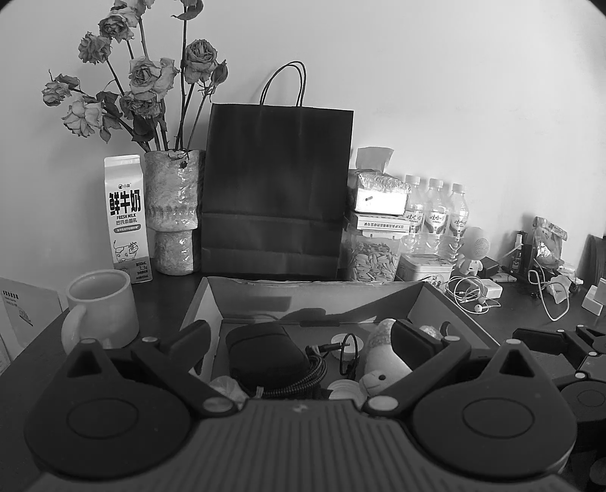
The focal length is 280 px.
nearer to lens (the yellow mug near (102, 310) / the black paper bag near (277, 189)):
The yellow mug.
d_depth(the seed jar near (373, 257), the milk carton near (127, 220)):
9 centimeters.
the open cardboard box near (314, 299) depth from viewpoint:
39 centimeters.
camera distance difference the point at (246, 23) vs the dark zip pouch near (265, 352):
20 centimeters.
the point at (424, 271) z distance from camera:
51 centimeters.
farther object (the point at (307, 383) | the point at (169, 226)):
The point at (169, 226).
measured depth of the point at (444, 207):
58 centimeters.
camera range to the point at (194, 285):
49 centimeters.
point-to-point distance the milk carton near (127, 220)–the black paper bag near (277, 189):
27 centimeters.
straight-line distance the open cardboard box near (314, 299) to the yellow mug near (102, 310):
28 centimeters.
